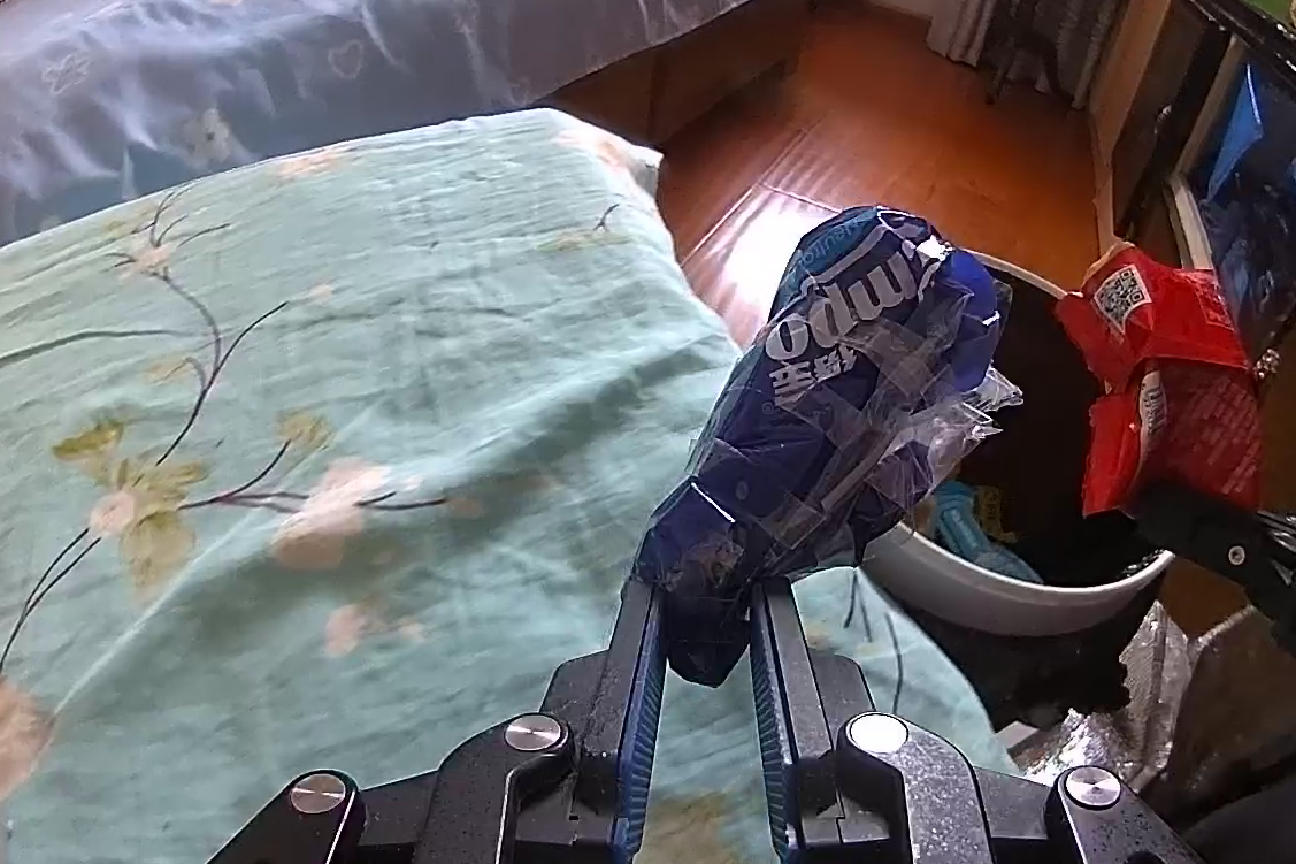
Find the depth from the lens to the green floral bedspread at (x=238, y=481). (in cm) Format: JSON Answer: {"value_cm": 18.6}
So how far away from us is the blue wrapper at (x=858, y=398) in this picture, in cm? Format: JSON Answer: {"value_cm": 12.1}
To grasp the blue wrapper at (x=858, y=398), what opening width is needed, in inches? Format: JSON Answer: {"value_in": 1.5}
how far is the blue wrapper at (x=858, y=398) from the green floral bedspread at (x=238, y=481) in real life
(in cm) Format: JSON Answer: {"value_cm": 18.3}
